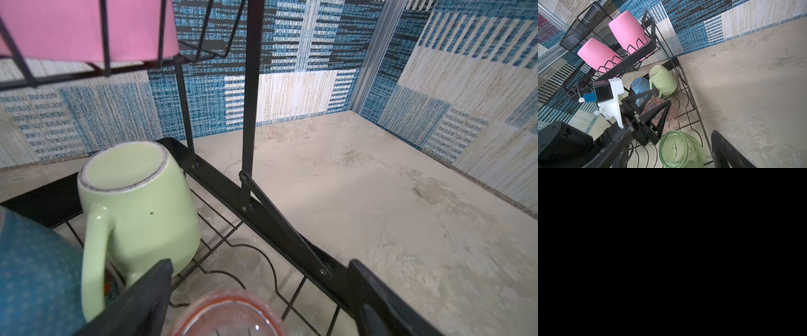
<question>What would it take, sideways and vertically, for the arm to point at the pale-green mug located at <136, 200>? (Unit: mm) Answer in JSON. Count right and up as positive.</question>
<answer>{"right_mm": -79, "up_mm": 13}</answer>
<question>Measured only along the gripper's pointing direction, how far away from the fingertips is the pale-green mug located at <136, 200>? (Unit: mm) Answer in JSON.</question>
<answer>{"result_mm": 36}</answer>
